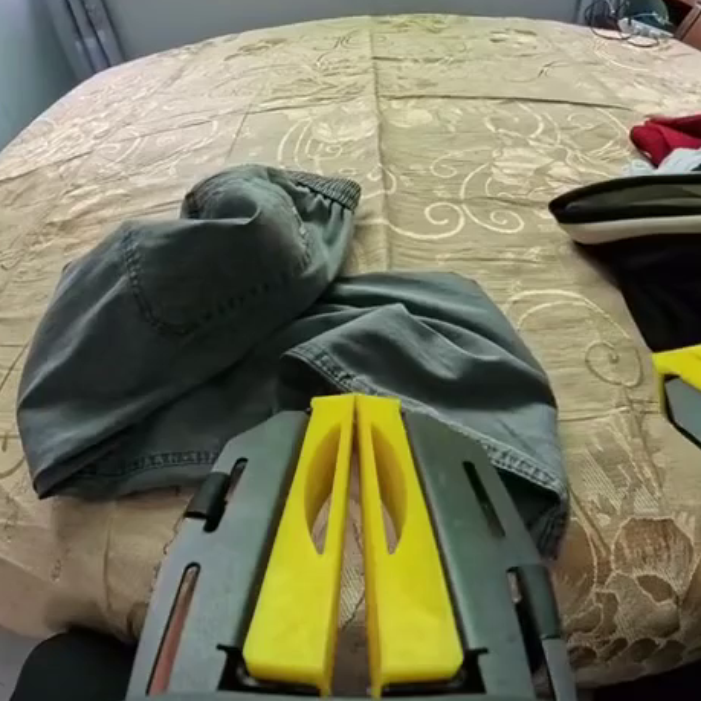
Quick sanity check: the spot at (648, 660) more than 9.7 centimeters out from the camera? Yes
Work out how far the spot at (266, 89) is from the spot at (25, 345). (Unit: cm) 74.6 centimeters
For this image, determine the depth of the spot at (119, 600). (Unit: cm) 27.3 centimeters
